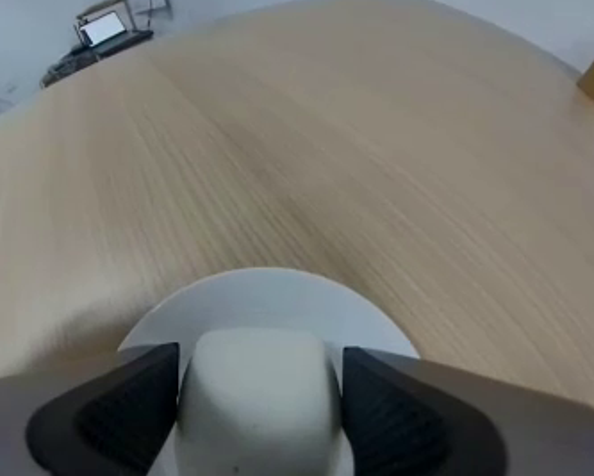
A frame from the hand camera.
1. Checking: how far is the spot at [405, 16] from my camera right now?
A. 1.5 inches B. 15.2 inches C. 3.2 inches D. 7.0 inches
B
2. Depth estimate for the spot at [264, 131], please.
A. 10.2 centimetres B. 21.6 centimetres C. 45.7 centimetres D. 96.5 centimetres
B
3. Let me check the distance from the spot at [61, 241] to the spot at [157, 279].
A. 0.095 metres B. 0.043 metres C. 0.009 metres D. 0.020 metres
A
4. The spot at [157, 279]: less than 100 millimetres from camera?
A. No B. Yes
A
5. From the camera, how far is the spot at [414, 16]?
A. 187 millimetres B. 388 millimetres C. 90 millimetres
B
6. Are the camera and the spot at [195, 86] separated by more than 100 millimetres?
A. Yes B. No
A
